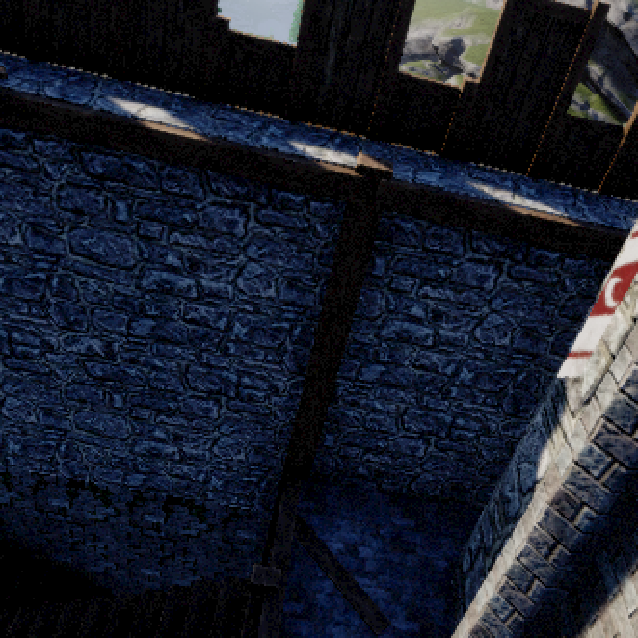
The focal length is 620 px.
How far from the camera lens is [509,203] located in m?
6.58

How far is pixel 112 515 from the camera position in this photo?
1044cm

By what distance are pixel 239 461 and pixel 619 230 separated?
20.2ft

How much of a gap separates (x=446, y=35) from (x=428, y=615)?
61.7m

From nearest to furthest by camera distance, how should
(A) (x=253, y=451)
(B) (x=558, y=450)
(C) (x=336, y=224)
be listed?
(B) (x=558, y=450) → (C) (x=336, y=224) → (A) (x=253, y=451)

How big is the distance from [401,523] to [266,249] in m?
4.61

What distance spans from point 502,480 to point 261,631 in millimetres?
3366

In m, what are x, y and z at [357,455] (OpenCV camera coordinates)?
(0.60, 1.97, 9.15)

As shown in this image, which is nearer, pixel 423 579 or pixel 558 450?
pixel 558 450

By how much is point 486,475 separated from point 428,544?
1.30m

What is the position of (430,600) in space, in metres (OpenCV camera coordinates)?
(1.51, 3.67, 8.27)

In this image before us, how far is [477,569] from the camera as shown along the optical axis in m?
7.67

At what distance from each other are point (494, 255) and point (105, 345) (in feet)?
16.7

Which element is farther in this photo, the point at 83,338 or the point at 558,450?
the point at 83,338

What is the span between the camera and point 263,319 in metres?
7.83

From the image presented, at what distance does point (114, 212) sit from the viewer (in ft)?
23.4

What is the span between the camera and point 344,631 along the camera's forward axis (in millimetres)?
7772

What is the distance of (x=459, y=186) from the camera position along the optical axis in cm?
666

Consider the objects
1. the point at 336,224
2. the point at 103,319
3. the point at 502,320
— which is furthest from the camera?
the point at 103,319

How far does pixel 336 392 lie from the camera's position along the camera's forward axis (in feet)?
27.7

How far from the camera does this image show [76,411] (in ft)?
29.8

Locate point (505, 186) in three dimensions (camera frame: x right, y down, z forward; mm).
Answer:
(2193, -1561, 6946)
